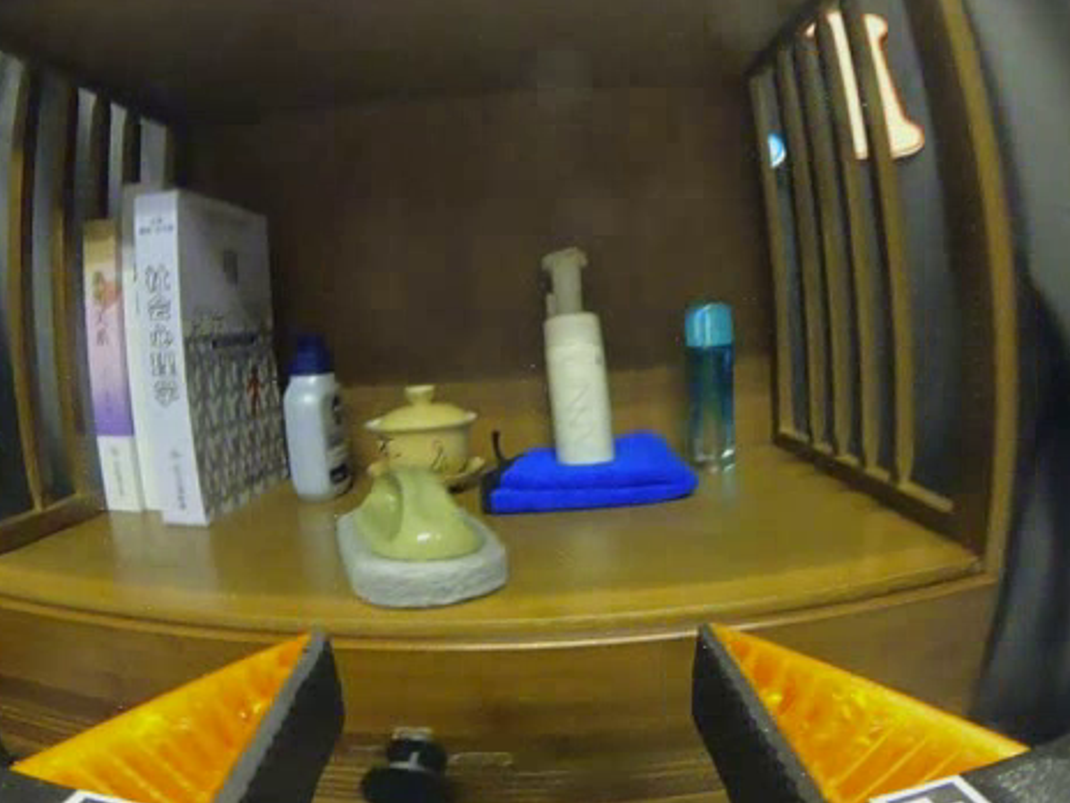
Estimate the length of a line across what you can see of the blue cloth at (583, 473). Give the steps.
True size ≈ 12.3 cm
Endpoints: (499, 482), (684, 463)
Apparent size = √((684 - 499)² + (482 - 463)²) = 186 px
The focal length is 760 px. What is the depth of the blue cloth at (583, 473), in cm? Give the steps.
Depth = focal length × true size / apparent size = 760 × 12.3 / 186 = 50.3 cm
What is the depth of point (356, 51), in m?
0.519
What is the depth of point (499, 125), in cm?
64.7
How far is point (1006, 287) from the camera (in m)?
0.275
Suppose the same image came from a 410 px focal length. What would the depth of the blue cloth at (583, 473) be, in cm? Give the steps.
Depth = focal length × true size / apparent size = 410 × 12.3 / 186 = 27.1 cm
